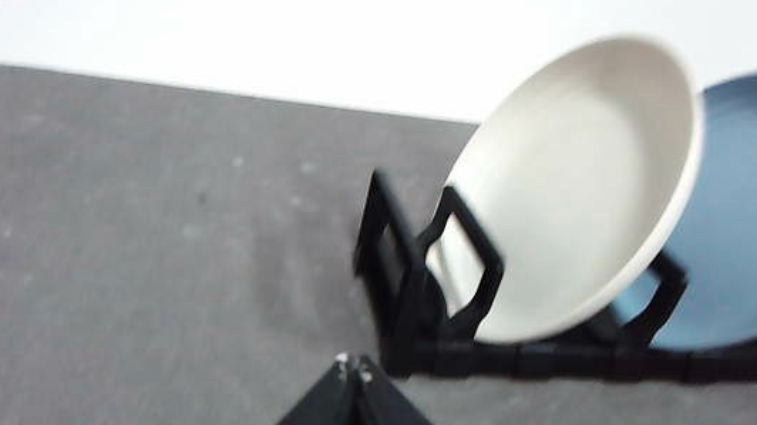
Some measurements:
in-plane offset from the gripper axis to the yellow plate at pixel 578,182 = right: 5.5 inches, down: 1.2 inches
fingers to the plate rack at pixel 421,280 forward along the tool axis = 8.0 inches
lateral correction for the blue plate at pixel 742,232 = right
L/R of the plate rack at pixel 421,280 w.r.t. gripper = right
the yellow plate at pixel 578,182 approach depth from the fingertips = 10.8 inches
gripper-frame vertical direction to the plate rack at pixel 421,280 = down
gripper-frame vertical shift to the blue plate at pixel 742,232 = down: 2.6 inches
